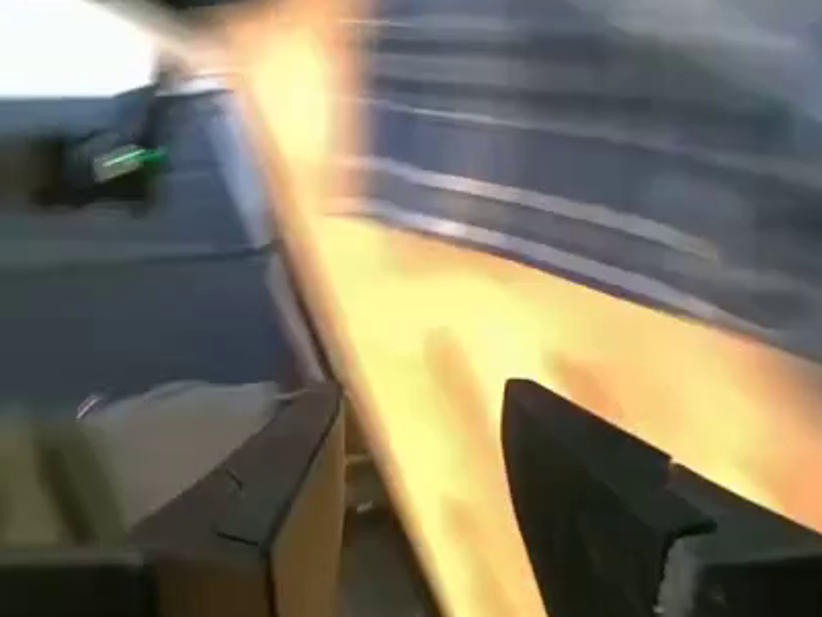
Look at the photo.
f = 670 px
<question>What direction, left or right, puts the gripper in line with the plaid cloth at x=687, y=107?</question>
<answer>right</answer>
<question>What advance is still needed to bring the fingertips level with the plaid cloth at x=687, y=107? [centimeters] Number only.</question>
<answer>10.0</answer>
